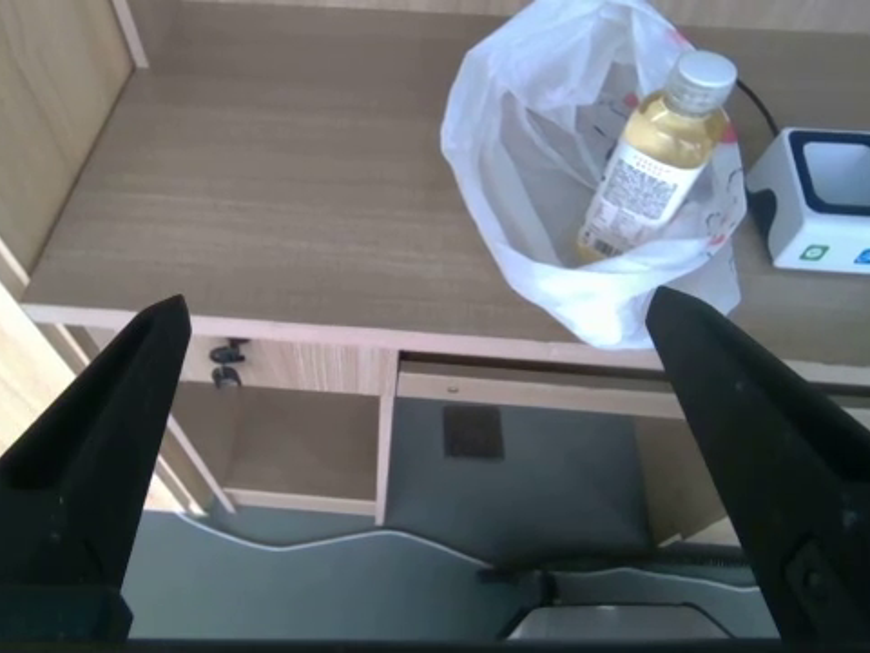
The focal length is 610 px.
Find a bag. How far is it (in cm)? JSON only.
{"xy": [555, 75], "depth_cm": 59.4}
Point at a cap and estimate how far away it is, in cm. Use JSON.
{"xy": [700, 80], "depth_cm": 37.8}
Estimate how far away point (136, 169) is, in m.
0.579
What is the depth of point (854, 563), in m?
0.076
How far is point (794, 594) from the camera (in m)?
0.086
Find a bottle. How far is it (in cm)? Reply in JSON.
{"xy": [676, 124], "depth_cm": 40.2}
